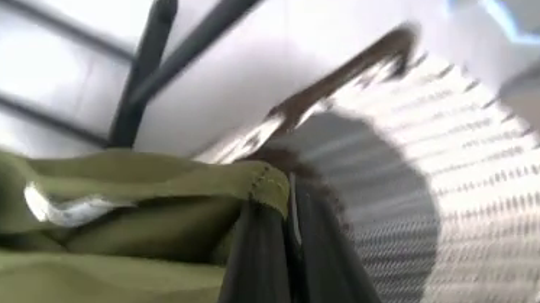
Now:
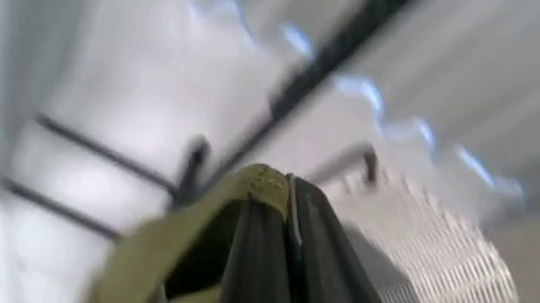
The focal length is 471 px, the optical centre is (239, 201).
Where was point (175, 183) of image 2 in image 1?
[138, 54]
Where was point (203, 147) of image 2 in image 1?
[173, 2]
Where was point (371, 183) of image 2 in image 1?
[398, 73]
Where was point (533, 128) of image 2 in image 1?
out of view
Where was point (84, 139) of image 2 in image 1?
out of view
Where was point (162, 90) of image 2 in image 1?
out of view
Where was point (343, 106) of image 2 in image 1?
out of view
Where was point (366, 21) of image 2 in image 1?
out of view
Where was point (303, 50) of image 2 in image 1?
out of view
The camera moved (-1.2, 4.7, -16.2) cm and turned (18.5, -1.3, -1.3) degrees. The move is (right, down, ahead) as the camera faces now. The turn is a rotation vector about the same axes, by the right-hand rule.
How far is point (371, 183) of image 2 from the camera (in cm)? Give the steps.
Same point in image 1: (398, 73)
Lens distortion: small
Without the rotation = (398, 73) rotated by (-18.5, 1.3, 1.3) degrees = (406, 231)
Shift in y = 231 - 183 = 48 px
Pixels from centre = 231 - 201 = 30 px
Depth = (focal length · move down - pixels from centre · move ahead) / shift = (471 · 4.7 - 30 · (-16.2)) / 48 = (2213.7 - (-486)) / 48 = 2699.7 / 48 = 56.2 cm
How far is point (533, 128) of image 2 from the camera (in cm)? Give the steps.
Same point in image 1: out of view, so can't triangulate
Estimated depth ≈ 118.4 cm
